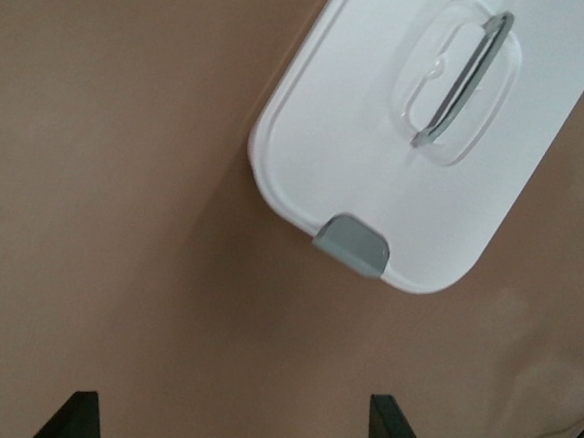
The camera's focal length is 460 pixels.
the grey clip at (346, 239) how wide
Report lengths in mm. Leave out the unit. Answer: 35
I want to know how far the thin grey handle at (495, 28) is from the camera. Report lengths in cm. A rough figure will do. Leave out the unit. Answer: 36
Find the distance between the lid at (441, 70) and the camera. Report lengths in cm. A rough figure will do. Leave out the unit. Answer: 36
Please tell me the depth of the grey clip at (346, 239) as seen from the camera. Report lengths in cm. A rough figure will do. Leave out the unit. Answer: 37
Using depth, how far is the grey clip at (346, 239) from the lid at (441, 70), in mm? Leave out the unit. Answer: 155
